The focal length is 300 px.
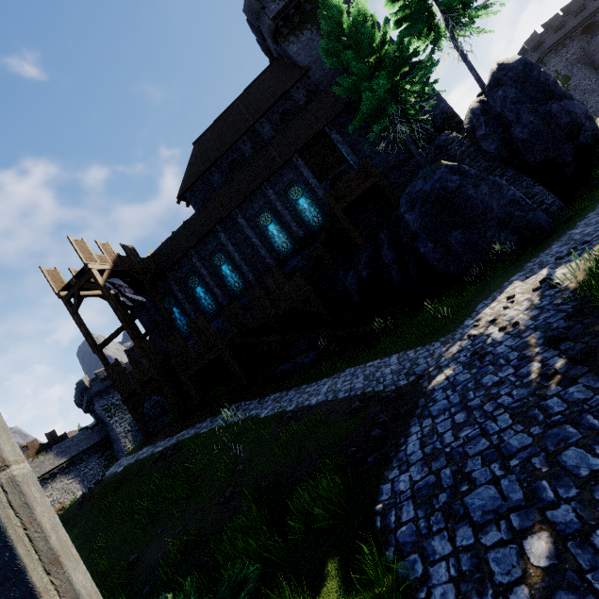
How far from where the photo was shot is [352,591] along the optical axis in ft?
11.6

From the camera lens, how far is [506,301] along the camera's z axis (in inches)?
376

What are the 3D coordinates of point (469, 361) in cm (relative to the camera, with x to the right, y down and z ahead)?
(407, 150, 724)

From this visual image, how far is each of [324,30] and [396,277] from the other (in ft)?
50.3

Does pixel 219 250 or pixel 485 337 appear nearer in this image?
pixel 485 337

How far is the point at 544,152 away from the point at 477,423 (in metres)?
19.0

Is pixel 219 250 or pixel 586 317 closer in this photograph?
pixel 586 317

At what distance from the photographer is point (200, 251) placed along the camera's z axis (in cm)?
2469

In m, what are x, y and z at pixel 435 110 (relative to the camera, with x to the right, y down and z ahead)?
(10.03, -13.95, 22.34)

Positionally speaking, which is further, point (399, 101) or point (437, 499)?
point (399, 101)

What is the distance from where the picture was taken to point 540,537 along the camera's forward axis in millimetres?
2780

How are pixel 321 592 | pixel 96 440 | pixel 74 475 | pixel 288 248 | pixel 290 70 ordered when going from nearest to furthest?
pixel 321 592 → pixel 288 248 → pixel 290 70 → pixel 74 475 → pixel 96 440

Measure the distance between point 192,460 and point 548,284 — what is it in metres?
13.1

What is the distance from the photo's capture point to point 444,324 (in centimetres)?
1157

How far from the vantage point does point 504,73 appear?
16261 mm

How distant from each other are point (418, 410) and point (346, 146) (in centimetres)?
1923

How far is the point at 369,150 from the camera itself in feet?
68.4

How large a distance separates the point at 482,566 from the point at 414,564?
78 centimetres

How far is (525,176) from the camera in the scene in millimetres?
17360

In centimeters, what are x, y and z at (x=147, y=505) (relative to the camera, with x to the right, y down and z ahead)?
(-561, 759, 1113)

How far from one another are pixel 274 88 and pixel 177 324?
21.9 meters

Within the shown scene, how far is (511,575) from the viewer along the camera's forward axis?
104 inches

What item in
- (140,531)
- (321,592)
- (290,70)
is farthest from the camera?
(290,70)
